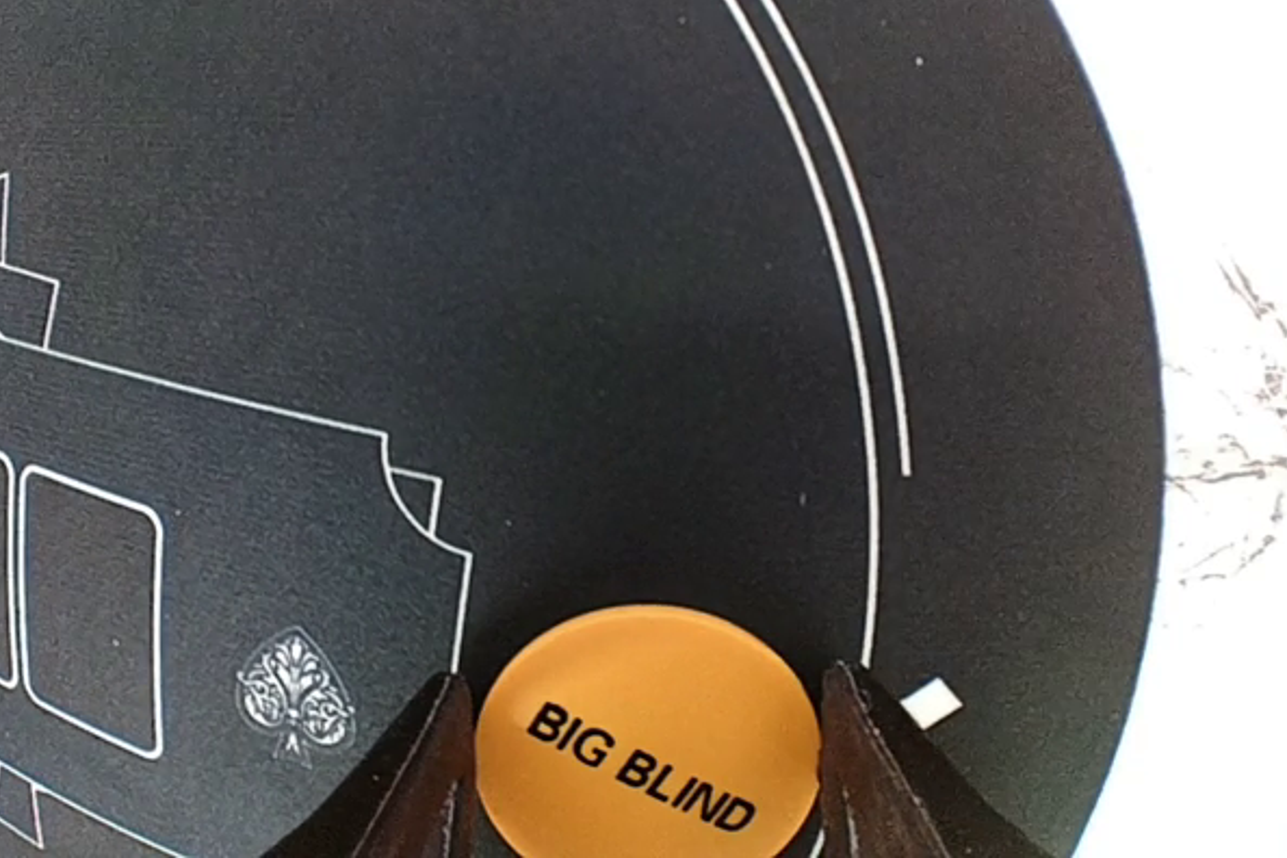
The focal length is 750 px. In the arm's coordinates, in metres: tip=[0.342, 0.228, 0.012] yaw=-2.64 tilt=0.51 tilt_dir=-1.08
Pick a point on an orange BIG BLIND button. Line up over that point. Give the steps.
Orange BIG BLIND button: at (646, 733)
Going straight down, the gripper lands at: (648, 711)
Gap right in the image ≈ -0.001 m
Gap up in the image ≈ -0.003 m
Image right, in the arm's axes = (cos(yaw), sin(yaw)) = (cos(-2.64), sin(-2.64)) = (-0.877, -0.481)
Image up, in the arm's axes = (-sin(yaw), cos(yaw)) = (0.481, -0.877)
Move = gap right × image right + gap up × image up = -0.001 × (-0.877, -0.481) + (-0.003) × (0.481, -0.877) = (-0.001, 0.003) m
Goal = tip + move = (0.342, 0.228) + (-0.001, 0.003) = (0.341, 0.231) m
Length of the move = √((-0.001)² + 0.003²) = 0.003 m
Lined up before the move (within 0.02 m)? 0.003 < 0.02, so yes
